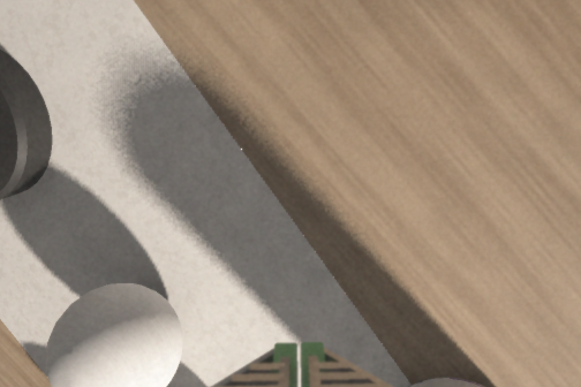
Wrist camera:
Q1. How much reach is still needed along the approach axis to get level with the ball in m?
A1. around 0.077 m

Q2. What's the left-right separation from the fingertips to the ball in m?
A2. left: 0.085 m

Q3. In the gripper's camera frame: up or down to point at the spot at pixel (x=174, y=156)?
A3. up

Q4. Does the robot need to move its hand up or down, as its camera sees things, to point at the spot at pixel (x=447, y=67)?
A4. up

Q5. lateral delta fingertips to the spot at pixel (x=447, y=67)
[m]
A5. right: 0.065 m

